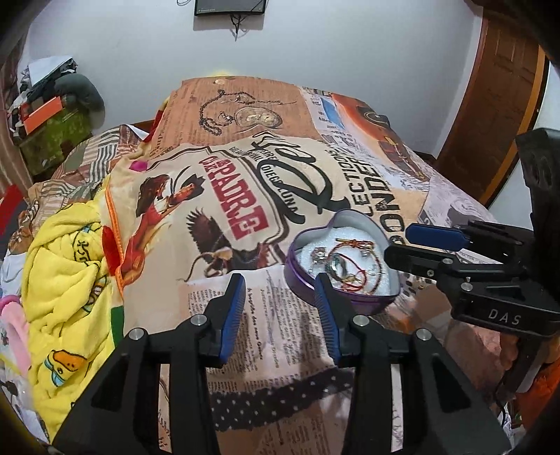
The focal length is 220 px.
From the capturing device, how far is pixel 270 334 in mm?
151

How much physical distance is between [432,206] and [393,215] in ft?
0.368

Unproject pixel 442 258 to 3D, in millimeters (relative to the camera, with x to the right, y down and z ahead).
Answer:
(101, 21, 105)

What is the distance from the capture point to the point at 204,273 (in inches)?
7.51

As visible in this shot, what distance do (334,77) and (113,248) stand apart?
60.94 inches

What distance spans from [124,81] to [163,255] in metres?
1.480

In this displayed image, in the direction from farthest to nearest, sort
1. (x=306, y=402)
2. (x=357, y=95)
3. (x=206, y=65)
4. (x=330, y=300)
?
(x=357, y=95) > (x=206, y=65) > (x=306, y=402) > (x=330, y=300)

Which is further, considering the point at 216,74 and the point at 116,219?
the point at 216,74

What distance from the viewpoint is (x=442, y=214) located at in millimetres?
295

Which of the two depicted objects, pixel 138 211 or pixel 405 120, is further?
pixel 405 120

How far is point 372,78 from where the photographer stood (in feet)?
3.960

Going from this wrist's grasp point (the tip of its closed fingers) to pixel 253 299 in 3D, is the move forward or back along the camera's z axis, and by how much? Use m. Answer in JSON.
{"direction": "forward", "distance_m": 0.040}

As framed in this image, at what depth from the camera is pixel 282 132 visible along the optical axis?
1.564 feet

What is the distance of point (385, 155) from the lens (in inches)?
20.49

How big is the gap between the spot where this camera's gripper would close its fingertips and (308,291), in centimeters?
4.5

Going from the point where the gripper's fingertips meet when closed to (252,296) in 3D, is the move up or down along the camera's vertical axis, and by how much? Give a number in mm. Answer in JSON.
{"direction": "down", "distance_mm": 25}

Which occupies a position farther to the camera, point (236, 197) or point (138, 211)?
point (138, 211)

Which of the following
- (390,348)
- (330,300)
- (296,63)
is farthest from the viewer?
(296,63)

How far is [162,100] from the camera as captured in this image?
1.087 metres

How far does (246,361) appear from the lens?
14.3 centimetres

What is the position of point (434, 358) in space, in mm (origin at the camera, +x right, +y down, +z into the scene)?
(54, 47, 50)

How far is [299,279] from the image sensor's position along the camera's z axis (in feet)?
0.542

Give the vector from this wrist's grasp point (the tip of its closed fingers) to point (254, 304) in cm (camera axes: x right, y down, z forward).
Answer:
(-2.2, 3.0, 3.7)

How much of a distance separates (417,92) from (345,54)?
75.5cm

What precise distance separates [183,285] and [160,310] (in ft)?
0.143

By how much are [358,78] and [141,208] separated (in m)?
1.583

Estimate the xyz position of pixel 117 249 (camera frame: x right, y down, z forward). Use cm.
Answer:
(-26.2, 3.8, 27.0)
